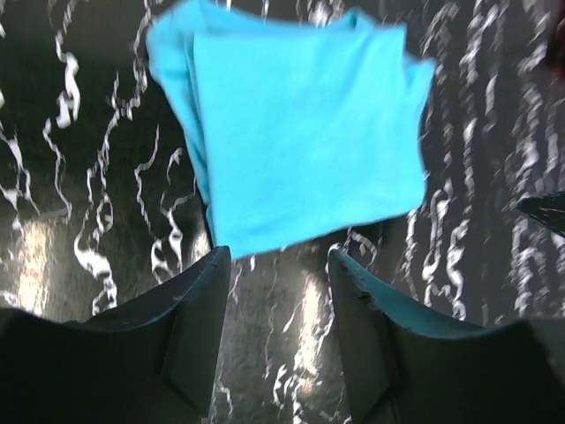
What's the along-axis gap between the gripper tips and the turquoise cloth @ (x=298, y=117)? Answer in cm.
About 17.7 cm.
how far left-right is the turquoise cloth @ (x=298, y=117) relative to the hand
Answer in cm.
1.4 cm to the right.
